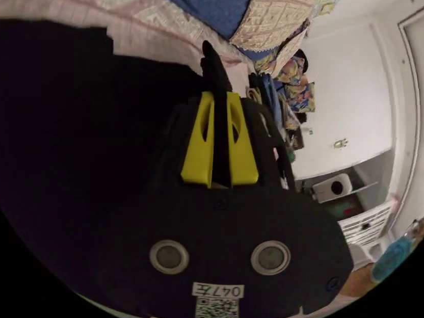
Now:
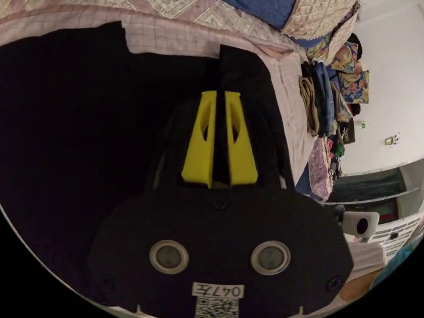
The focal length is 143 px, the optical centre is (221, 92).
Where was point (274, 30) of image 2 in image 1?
[222, 39]
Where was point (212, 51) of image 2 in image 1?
[151, 52]
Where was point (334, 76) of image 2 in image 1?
[280, 88]
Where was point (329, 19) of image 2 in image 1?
[279, 33]
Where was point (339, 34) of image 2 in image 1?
[286, 49]
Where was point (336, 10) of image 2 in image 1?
[286, 25]
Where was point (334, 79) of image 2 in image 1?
[280, 90]
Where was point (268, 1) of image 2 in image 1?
[218, 7]
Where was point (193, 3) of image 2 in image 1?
out of view
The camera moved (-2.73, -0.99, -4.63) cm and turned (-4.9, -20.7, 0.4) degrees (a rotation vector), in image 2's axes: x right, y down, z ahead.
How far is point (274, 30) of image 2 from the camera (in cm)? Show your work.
In image 1: (222, 39)
Lens distortion: too large to triangulate
Estimated depth ≈ 82.7 cm
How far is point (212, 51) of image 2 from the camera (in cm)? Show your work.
In image 1: (151, 52)
Lens distortion: too large to triangulate
Estimated depth ≈ 37.0 cm
